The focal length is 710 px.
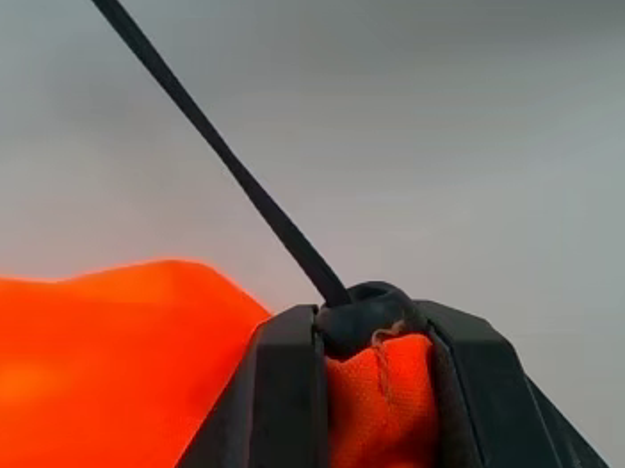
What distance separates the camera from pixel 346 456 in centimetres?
7.0

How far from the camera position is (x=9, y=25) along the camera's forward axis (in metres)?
0.219

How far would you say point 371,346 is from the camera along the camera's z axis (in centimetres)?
8.1

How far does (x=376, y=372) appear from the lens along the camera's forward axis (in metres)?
0.076

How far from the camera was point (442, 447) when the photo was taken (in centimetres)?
7.1
